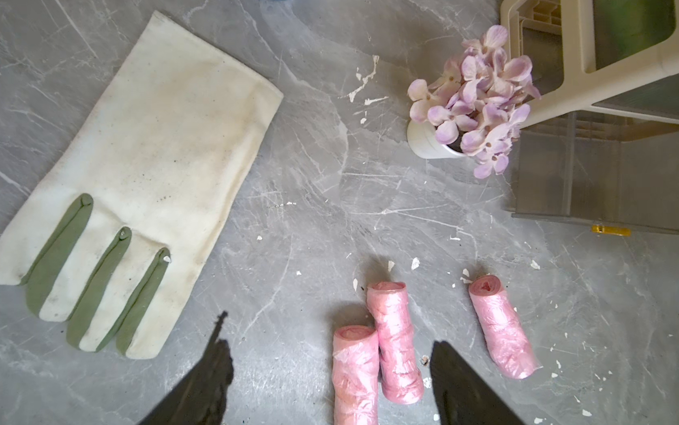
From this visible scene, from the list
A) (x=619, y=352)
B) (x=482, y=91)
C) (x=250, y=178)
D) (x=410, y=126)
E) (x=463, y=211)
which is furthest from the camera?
(x=619, y=352)

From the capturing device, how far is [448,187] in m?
0.319

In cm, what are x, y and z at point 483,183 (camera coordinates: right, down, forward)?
(17.1, -3.3, 33.3)

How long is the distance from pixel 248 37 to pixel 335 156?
0.140 meters

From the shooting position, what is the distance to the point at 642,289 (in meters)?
0.402

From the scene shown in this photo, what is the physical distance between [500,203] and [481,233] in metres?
0.043

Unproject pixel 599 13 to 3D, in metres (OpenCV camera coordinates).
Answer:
(0.240, -0.173, 0.256)

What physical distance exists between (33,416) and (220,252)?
17.5cm

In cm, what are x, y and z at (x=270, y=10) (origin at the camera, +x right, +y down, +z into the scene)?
(-7.1, -19.2, 26.6)

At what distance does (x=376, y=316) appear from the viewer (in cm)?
26.0

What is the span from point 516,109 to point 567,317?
0.290m

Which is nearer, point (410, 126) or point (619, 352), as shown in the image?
point (410, 126)

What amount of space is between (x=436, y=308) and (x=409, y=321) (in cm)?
5.9

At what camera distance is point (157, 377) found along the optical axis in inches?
9.10

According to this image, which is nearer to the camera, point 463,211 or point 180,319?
point 180,319

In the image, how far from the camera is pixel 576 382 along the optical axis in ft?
1.192

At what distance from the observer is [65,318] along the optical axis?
205mm

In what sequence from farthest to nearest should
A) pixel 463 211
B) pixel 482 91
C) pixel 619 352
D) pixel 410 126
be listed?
pixel 619 352 → pixel 463 211 → pixel 410 126 → pixel 482 91

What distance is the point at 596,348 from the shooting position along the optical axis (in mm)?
375

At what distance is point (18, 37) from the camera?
206 mm

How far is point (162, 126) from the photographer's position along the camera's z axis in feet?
0.750

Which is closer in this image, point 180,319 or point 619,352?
point 180,319

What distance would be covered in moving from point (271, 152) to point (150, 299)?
159 millimetres
